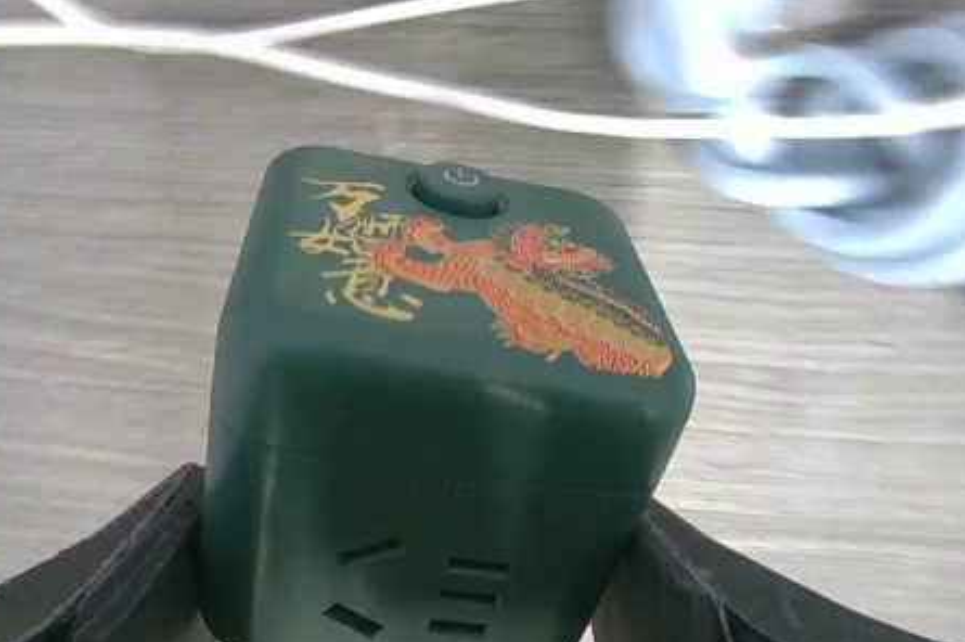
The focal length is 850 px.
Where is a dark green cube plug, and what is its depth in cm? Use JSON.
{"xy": [454, 387], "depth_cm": 9.1}
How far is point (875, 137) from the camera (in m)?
0.18
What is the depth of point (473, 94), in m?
0.21
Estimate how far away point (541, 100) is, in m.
0.21
